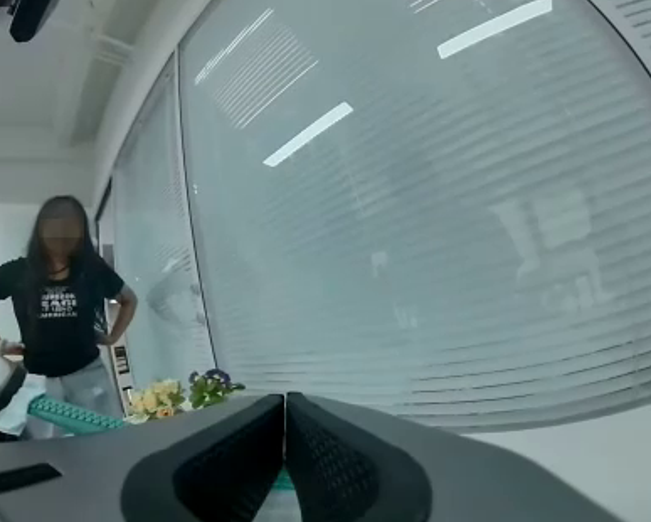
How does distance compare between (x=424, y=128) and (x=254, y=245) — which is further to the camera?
(x=254, y=245)

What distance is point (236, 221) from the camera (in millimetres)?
638

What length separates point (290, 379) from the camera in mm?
549

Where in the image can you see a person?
[58,310]

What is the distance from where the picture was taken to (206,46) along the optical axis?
29.51 inches

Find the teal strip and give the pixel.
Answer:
(74, 415)

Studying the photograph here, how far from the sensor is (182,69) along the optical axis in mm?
848

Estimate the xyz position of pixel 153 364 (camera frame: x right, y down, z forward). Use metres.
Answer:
(-0.809, 0.499, 0.992)

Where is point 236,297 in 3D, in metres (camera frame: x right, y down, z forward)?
(-0.236, 0.097, 0.644)

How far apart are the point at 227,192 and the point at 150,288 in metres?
0.68

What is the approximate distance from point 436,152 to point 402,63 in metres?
0.18

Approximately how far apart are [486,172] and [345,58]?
1.171 ft

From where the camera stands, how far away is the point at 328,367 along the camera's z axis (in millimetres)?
495

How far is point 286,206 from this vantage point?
0.55 metres

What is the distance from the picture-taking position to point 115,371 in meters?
1.74

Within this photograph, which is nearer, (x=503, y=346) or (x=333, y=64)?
(x=503, y=346)

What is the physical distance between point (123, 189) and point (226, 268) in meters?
1.25

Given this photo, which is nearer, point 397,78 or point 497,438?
point 497,438

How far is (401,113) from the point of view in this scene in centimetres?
40.1
